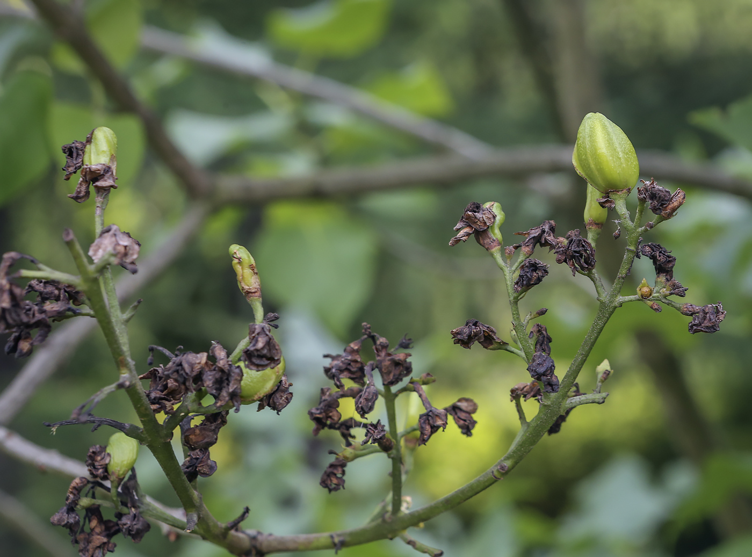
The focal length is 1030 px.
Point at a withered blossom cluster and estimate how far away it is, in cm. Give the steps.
Pixel: (370, 395)
Edge pixels: (314, 423), (502, 342)
Apparent size = sqrt((502 - 314)^2 + (423 - 342)^2) = 205 px
Physical size: about 4.0 cm
Depth = focal length * physical size / apparent size = 1030 * 4.0 / 205 = 20.1 cm
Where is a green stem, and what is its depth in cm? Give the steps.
Pixel: (394, 451)
Edge pixels: (388, 385), (398, 513)
Apparent size = sqrt((398 - 388)^2 + (513 - 385)^2) = 128 px
Physical size: about 2.5 cm
Depth = focal length * physical size / apparent size = 1030 * 2.5 / 128 = 20.1 cm
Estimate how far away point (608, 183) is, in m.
0.187
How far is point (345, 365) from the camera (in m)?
0.200
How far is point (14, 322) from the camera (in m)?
0.171
